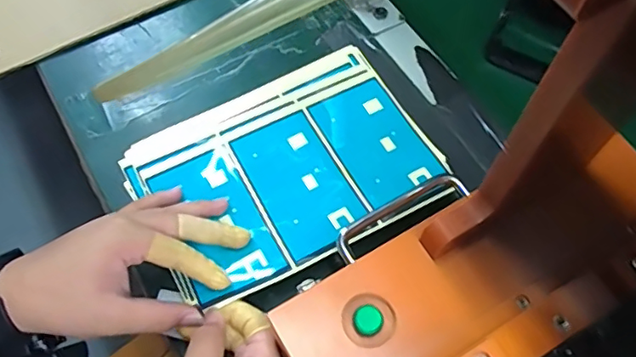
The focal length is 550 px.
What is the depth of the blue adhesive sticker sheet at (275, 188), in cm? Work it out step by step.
Opposite edges: (174, 278), (436, 146)
Physical size ≈ 24.5 cm
Apparent size = √((436 − 174)² + (278 − 146)²) = 293 px
Distance = focal length × physical size / apparent size = 550 × 24.5 / 293 = 46.0 cm
